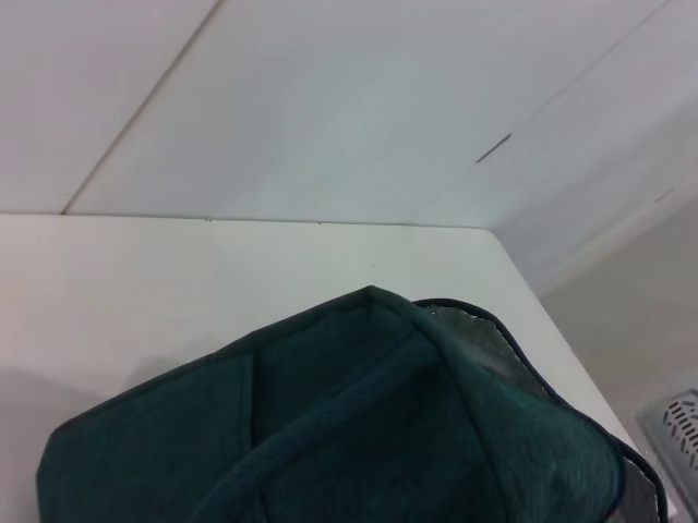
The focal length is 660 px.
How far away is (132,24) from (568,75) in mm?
400

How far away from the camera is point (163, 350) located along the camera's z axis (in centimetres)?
39.4

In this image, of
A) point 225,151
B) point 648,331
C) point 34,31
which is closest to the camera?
point 34,31

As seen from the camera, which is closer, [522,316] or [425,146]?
[425,146]

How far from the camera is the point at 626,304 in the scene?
1.694m

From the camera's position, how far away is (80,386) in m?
0.344

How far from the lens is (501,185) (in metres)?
0.755

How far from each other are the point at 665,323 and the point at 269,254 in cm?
142.7

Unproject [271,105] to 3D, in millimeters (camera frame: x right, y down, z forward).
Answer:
(-43, -96, 400)

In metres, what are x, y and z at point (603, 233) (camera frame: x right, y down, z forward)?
(0.530, -0.063, 1.357)

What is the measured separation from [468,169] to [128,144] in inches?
14.92

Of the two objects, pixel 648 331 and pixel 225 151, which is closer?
pixel 225 151

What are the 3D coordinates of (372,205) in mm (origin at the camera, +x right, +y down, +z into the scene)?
(28, -56, 620)

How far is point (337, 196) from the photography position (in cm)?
56.4

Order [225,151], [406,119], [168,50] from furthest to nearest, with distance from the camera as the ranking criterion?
[406,119] → [225,151] → [168,50]

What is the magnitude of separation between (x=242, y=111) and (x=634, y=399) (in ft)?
5.271

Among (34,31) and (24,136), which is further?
(24,136)

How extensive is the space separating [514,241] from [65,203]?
0.765 metres

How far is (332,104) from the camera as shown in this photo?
431 mm

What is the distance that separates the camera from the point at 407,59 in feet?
1.397

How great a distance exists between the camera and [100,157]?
0.368 m

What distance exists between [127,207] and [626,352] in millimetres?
1567

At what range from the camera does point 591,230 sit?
1.251 m
